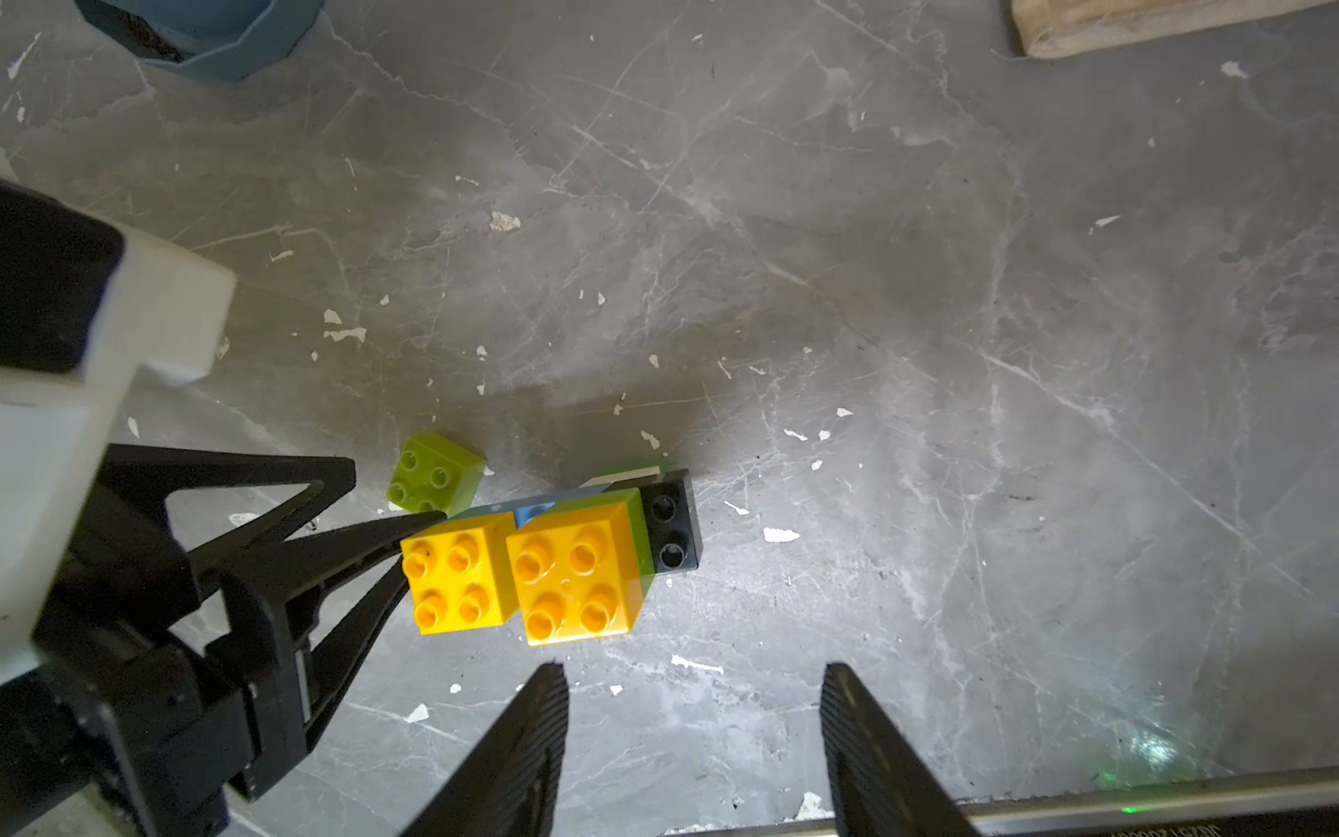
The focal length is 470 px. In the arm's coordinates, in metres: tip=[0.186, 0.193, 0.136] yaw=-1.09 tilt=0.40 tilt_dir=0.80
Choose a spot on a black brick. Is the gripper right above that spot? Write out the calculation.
Black brick: pixel (674, 528)
Where the gripper would land: (725, 506)
Error right in the image ≈ -0.016 m
Error up in the image ≈ 0.005 m (measured parallel to the ground, though from here the point appears below the landing spot)
Image right, in the arm's axes = (cos(yaw), sin(yaw)) = (cos(-1.09), sin(-1.09)) = (0.462, -0.887)
Image up, in the arm's axes = (-sin(yaw), cos(yaw)) = (0.887, 0.462)
Move = error right · image right + error up · image up = -0.016 · (0.462, -0.887) + 0.005 · (0.887, 0.462) = (-0.003, 0.017) m
Goal = tip + move = (0.186, 0.193) + (-0.003, 0.017) = (0.183, 0.210) m
Length of the move = √((-0.003)² + 0.017²) = 0.017 m
Lined up (within 0.02 m)? 0.017 < 0.02, so yes
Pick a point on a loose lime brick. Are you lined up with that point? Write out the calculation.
Loose lime brick: pixel (434, 476)
Where the gripper would land: (725, 506)
Error right in the image ≈ -0.134 m
Error up in the image ≈ 0.015 m
Image right, in the arm's axes = (cos(yaw), sin(yaw)) = (cos(-1.09), sin(-1.09)) = (0.462, -0.887)
Image up, in the arm's axes = (-sin(yaw), cos(yaw)) = (0.887, 0.462)
Move = error right · image right + error up · image up = -0.134 · (0.462, -0.887) + 0.015 · (0.887, 0.462) = (-0.049, 0.126) m
Goal = tip + move = (0.186, 0.193) + (-0.049, 0.126) = (0.137, 0.319) m
Length of the move = √((-0.049)² + 0.126²) = 0.135 m
Lined up (within 0.02 m)? 0.135 ≥ 0.02, so no
